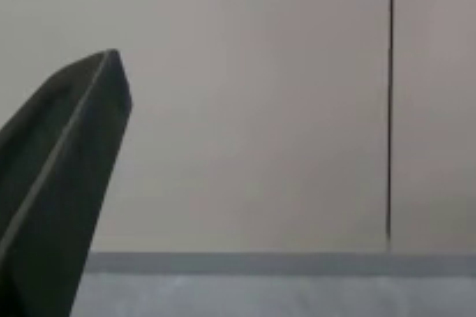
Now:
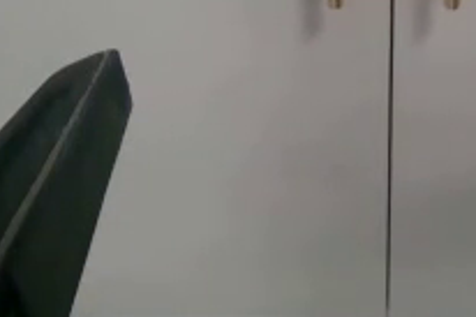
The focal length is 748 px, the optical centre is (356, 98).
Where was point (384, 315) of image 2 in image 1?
[386, 245]
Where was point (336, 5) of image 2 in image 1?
out of view
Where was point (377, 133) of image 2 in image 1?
[378, 6]
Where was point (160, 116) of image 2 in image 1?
out of view
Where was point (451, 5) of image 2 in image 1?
out of view
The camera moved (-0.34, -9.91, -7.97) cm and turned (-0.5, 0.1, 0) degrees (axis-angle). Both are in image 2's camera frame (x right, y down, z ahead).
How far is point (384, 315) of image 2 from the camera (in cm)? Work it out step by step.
In image 1: (386, 245)
Lens distortion: small
With the camera's turn undone = (386, 245) rotated by (0.5, -0.1, 0) degrees = (385, 238)
Parallax in y = 238 - 315 = -77 px
Pixels from centre = 238 - 98 = 140 px
Depth = (focal length · move down - pixels from centre · move ahead) / parallax = (748 · (-9.91) - 140 · (-7.97)) / (-77) = (-7412.68 - (-1115.8)) / (-77) = -6296.88 / (-77) = 81.8 cm
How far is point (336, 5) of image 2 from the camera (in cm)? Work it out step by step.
In image 1: out of view, so can't triangulate
Estimated depth ≈ 51.5 cm
